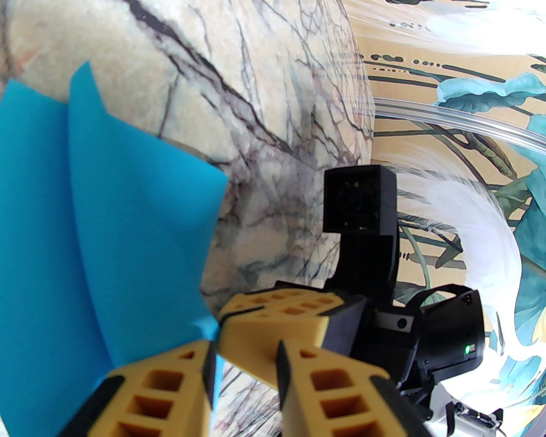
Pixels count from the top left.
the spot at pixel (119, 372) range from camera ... 6 cm
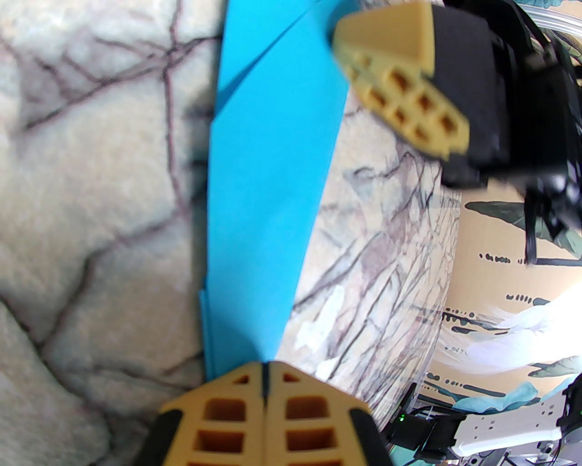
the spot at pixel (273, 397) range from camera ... 7 cm
